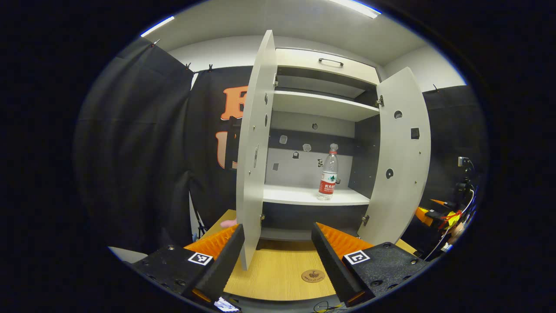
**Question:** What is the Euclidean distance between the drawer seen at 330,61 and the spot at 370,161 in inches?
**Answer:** 21.7 inches

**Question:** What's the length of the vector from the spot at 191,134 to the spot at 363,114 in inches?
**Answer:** 44.2 inches

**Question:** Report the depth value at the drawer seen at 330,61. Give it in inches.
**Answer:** 17.3 inches

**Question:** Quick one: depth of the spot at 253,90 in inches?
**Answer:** 9.0 inches

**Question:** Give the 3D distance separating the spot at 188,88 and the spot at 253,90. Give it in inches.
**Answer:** 41.4 inches

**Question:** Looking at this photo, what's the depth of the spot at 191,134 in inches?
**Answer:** 35.1 inches

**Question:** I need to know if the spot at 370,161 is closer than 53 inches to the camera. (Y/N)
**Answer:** Y

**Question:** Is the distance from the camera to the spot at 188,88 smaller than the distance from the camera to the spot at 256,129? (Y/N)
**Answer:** N

